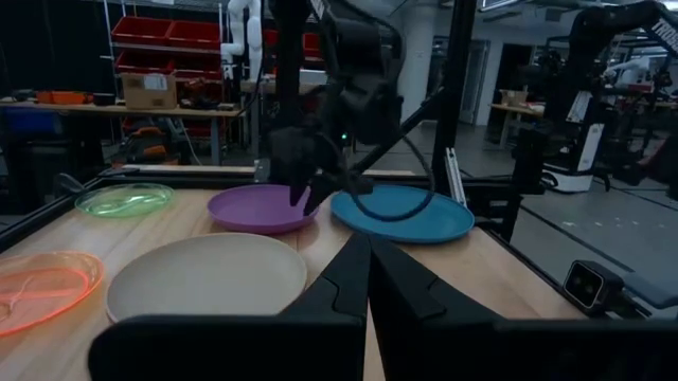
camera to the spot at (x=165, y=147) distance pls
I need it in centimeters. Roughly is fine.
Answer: 299 cm
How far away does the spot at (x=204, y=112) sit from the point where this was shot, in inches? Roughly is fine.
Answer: 116 in
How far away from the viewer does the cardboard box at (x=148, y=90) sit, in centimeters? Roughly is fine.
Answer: 294 cm
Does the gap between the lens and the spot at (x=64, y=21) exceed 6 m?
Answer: no
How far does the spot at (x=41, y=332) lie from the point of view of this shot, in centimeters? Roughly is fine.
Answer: 33 cm
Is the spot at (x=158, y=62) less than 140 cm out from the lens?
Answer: no
